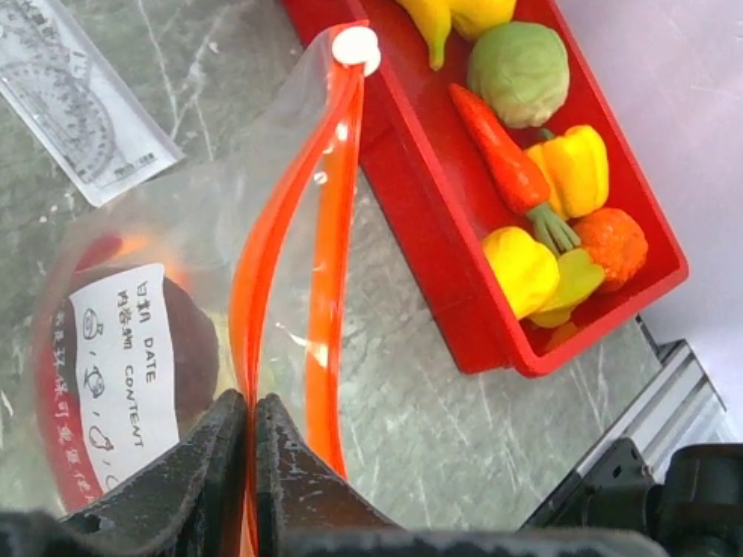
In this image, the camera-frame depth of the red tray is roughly 48 cm.
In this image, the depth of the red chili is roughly 60 cm.
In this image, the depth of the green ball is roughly 59 cm.
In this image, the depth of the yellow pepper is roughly 60 cm.
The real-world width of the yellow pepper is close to 6 cm.
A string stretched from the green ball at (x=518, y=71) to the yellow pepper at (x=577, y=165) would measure 10 cm.
